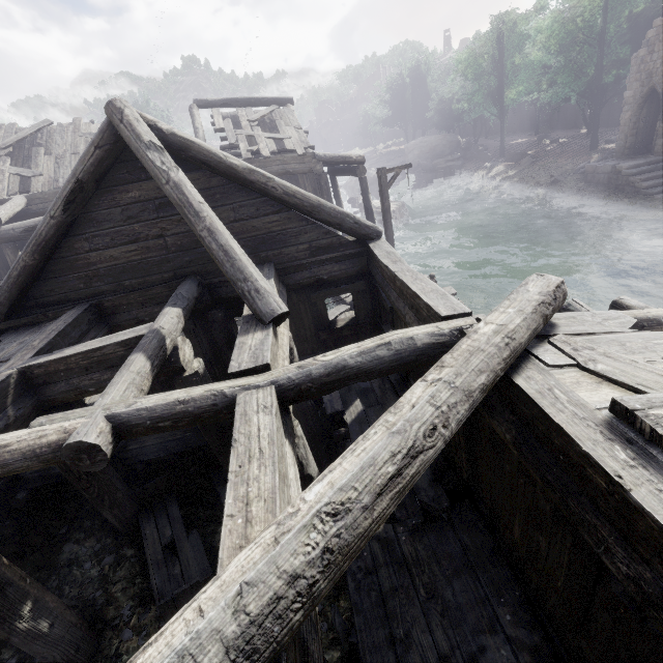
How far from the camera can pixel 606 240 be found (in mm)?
17734

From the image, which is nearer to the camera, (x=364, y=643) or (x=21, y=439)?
(x=21, y=439)

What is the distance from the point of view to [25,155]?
45.9 feet

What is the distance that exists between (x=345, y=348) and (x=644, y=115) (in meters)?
30.6

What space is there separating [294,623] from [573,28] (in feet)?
127

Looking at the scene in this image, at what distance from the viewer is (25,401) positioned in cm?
500

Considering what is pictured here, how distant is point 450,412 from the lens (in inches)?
90.0

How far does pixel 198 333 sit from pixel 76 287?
103 inches

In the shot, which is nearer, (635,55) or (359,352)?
(359,352)

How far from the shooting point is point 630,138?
73.5 feet

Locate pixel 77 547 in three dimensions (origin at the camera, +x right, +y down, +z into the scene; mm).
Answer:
(-5113, 4342, 6664)

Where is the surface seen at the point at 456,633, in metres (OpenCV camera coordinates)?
(1.41, 3.41, 3.75)

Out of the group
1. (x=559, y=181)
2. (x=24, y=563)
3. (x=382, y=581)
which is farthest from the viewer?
(x=559, y=181)

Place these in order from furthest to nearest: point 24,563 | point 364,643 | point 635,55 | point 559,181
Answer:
point 559,181 > point 635,55 > point 24,563 > point 364,643

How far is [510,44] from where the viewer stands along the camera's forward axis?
3114 cm

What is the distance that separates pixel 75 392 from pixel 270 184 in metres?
4.95

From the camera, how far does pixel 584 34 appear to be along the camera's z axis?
82.0 feet

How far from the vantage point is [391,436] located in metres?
2.10

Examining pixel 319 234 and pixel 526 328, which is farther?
pixel 319 234

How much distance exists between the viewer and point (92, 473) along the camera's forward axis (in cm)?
600

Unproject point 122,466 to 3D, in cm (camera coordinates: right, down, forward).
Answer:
(-433, 280, 688)

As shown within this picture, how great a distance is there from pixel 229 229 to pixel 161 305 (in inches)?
90.6

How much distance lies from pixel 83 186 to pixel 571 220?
81.7 feet
